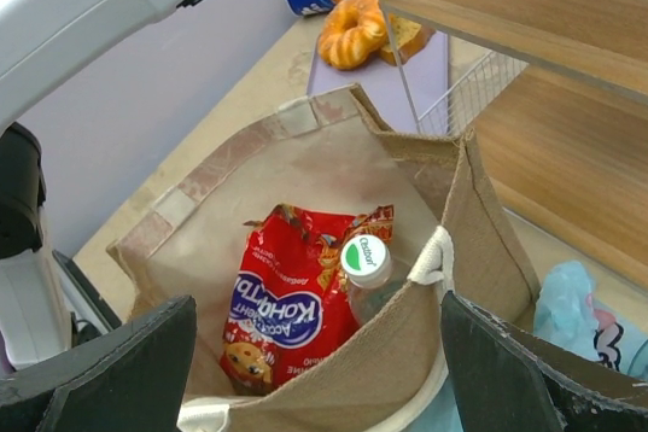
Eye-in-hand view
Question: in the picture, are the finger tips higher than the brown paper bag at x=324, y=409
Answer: Yes.

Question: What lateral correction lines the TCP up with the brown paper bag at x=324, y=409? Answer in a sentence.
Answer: The side offset from the fingertips to the brown paper bag at x=324, y=409 works out to 0.003 metres right.

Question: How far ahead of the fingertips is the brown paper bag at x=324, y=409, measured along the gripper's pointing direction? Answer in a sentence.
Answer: The forward offset of the brown paper bag at x=324, y=409 from the gripper's fingertips along the approach axis is 0.035 metres.

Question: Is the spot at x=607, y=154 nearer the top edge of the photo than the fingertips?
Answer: Yes.

